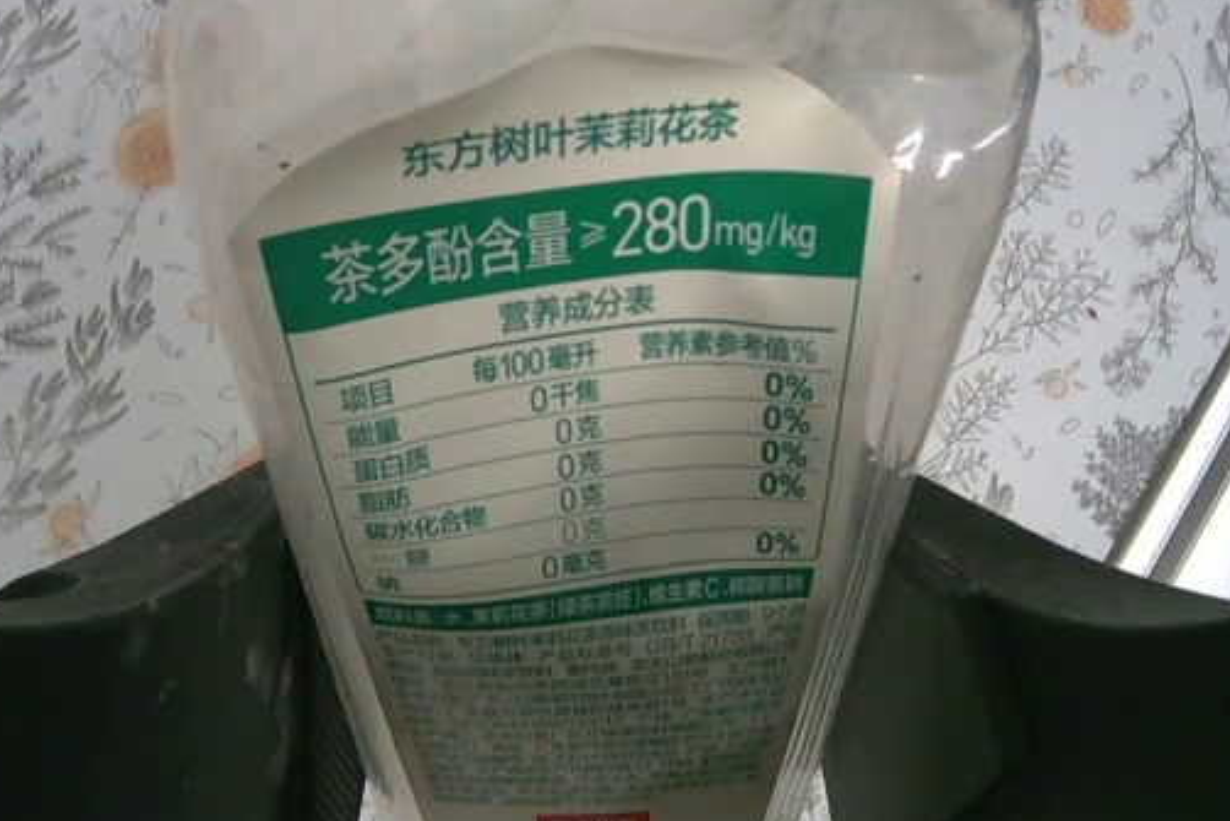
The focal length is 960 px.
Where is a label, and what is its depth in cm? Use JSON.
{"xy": [567, 307], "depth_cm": 6.6}
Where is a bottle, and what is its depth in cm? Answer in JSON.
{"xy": [679, 180], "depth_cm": 6.4}
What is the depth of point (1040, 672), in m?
0.061
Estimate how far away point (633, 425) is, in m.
0.071
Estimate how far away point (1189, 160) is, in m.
0.355
